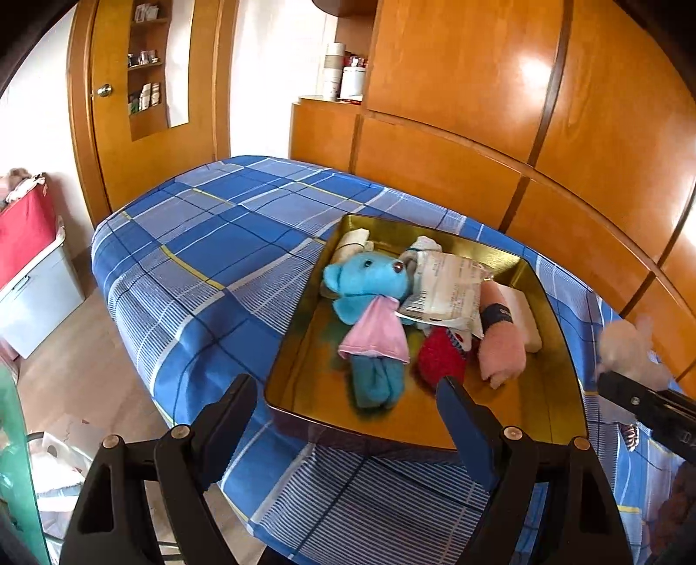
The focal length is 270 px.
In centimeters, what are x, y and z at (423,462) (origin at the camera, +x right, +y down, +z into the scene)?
(5.8, 12.0, 17.0)

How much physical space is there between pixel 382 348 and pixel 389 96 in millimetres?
524

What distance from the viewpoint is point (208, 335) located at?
0.733 ft

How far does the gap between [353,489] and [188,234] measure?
1.254 feet

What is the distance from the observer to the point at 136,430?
0.62m

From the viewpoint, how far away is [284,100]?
105.4 cm

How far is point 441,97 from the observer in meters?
0.38

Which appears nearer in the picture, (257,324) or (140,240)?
(257,324)

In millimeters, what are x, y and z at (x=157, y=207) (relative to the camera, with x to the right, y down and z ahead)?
(-368, -188, 402)

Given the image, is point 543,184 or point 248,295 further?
point 543,184

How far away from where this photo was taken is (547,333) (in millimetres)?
242

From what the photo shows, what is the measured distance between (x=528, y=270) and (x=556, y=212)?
0.712ft

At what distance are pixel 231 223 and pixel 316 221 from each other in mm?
135

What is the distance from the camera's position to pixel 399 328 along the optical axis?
225mm

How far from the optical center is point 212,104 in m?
1.14

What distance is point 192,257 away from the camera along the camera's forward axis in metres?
0.30

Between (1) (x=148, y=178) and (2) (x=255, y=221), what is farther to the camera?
(1) (x=148, y=178)

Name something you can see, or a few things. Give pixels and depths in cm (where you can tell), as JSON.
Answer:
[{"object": "white plastic packet", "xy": [448, 286], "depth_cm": 22.5}, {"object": "blue checked bedspread", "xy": [209, 243], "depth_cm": 33.0}, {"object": "grey box", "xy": [31, 260]}, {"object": "gold metal tray", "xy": [300, 360], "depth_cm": 22.6}, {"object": "pink dress", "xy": [377, 330], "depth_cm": 21.5}, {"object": "white roll", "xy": [352, 243], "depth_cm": 30.5}]
